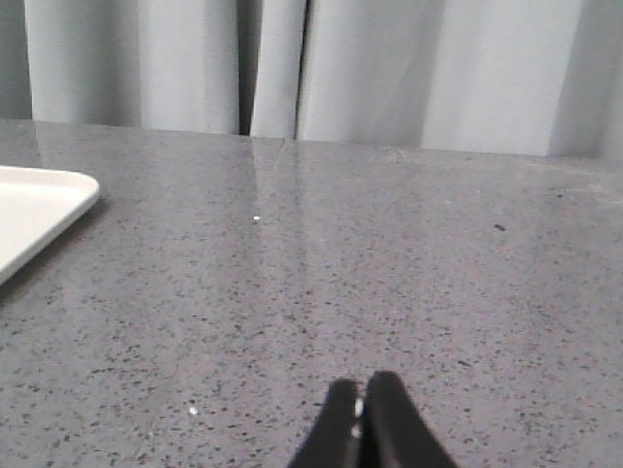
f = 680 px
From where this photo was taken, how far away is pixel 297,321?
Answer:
33.1 cm
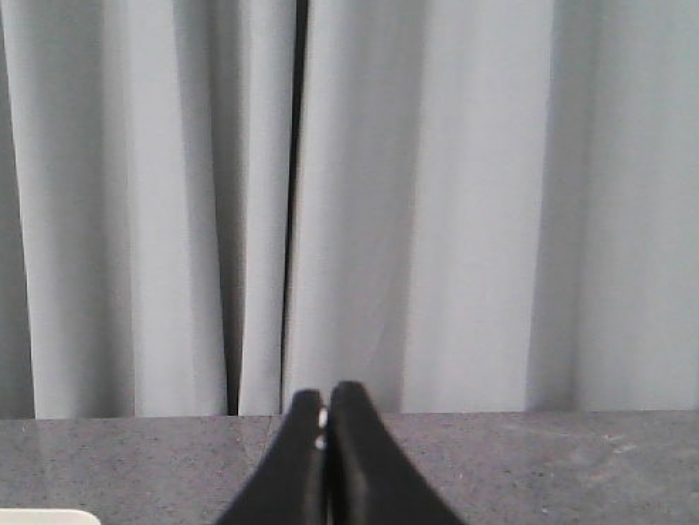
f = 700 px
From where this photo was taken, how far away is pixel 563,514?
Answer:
51.5 cm
